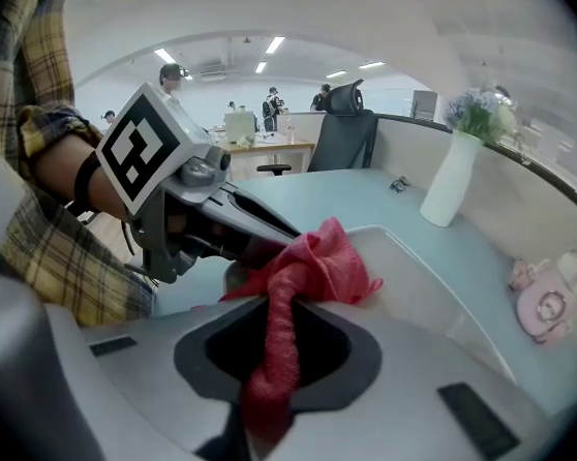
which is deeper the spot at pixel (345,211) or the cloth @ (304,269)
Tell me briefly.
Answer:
Farther: the spot at pixel (345,211)
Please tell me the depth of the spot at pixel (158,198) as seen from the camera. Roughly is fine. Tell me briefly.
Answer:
Somewhere near 3 inches.
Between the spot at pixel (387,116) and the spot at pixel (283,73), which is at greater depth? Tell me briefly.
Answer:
The spot at pixel (283,73), by depth.
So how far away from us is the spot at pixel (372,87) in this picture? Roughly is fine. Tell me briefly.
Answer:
130 inches from the camera.
